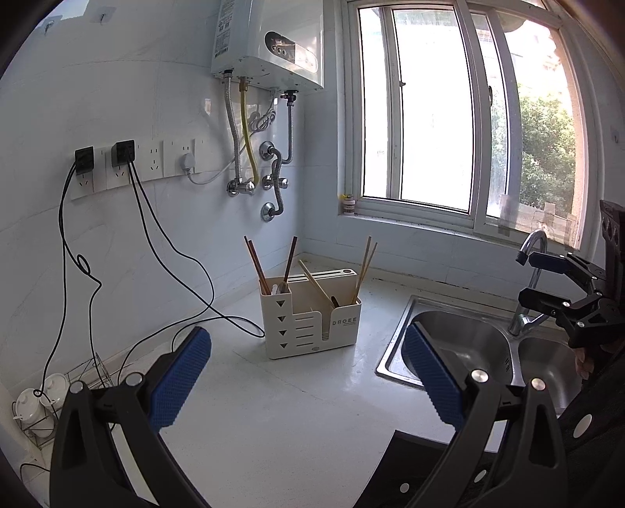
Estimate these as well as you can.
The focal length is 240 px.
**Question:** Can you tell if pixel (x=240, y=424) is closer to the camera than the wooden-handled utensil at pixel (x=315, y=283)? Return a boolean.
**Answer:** true

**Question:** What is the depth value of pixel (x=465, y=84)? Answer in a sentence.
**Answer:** From the look of it, pixel (x=465, y=84) is 0.551 m from the camera.

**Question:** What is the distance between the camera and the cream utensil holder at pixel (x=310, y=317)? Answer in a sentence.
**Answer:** Measured from the camera, the cream utensil holder at pixel (x=310, y=317) is 0.480 m away.

